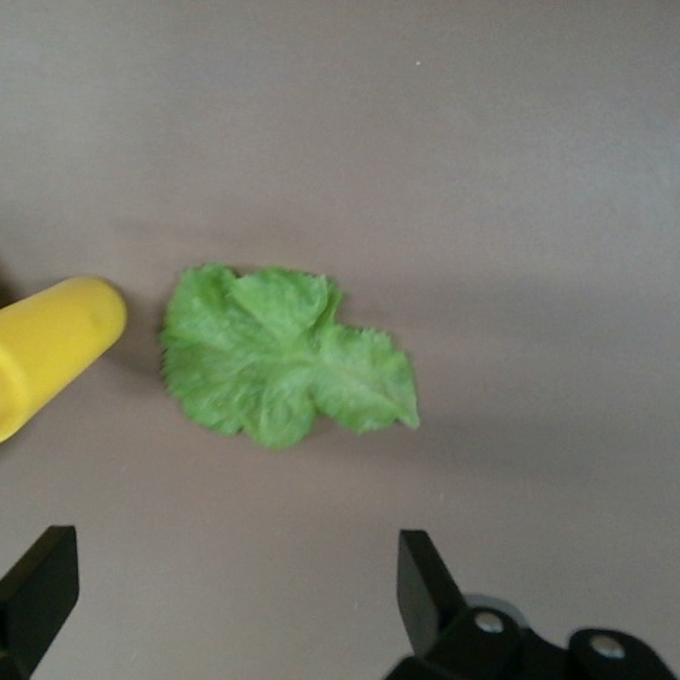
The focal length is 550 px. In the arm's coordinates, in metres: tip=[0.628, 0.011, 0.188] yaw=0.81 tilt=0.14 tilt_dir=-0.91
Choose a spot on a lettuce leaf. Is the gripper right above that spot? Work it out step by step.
Lettuce leaf: at (261, 360)
Going straight down, the gripper lands at: (263, 368)
Error right in the image ≈ -0.001 m
Error up in the image ≈ 0.004 m
Image right, in the arm's axes = (cos(yaw), sin(yaw)) = (cos(0.81), sin(0.81)) = (0.689, 0.724)
Image up, in the arm's axes = (-sin(yaw), cos(yaw)) = (-0.724, 0.689)
Move = error right · image right + error up · image up = -0.001 · (0.689, 0.724) + 0.004 · (-0.724, 0.689) = (-0.004, 0.002) m
Goal = tip + move = (0.628, 0.011) + (-0.004, 0.002) = (0.624, 0.013) m
Length of the move = √((-0.004)² + 0.002²) = 0.004 m
Lined up (within 0.02 m)? 0.004 < 0.02, so yes
